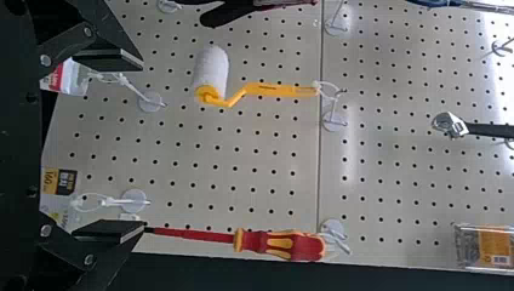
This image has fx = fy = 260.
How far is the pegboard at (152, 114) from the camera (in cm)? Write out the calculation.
True size ≈ 39.2 cm
Opposite edges: (56, 111), (317, 121)
Size in pixels = √((317 - 56)² + (121 - 111)²) = 261 px
Depth = focal length · true size / size in pixels = 260 · 39.2 / 261 = 39.0 cm
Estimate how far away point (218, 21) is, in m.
0.36
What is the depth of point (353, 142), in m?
0.42
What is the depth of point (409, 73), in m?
0.46
